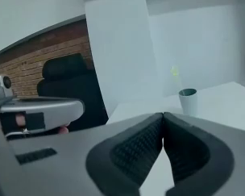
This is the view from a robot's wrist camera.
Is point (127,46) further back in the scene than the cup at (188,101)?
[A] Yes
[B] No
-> A
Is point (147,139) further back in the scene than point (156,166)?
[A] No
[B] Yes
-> A
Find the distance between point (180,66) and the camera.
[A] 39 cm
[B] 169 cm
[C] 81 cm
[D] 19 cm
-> C
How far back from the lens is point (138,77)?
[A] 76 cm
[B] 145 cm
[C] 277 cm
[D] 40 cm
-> A
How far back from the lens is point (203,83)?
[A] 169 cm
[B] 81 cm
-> B
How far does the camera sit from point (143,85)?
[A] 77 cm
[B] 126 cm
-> A
